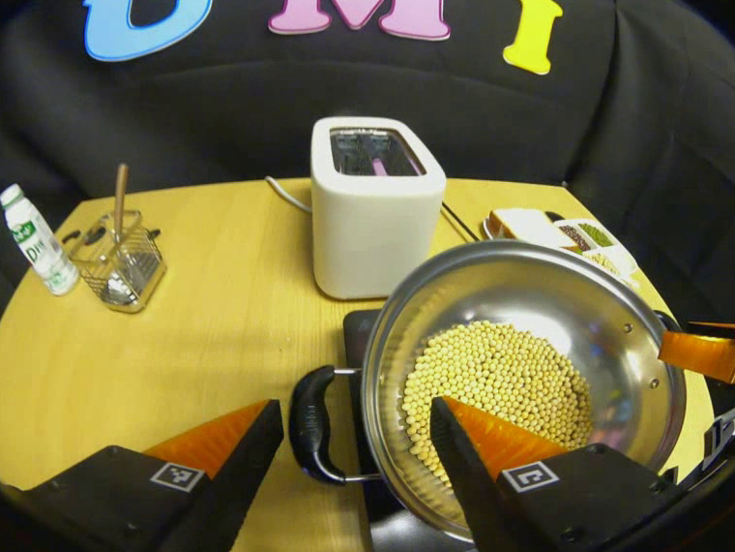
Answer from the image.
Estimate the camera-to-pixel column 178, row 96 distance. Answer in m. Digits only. 0.444
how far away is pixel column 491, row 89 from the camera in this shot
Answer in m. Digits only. 0.553
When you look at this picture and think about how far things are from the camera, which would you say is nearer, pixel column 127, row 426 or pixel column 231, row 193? pixel column 127, row 426
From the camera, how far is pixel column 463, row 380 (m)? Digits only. 0.224
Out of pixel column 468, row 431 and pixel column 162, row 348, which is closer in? pixel column 468, row 431
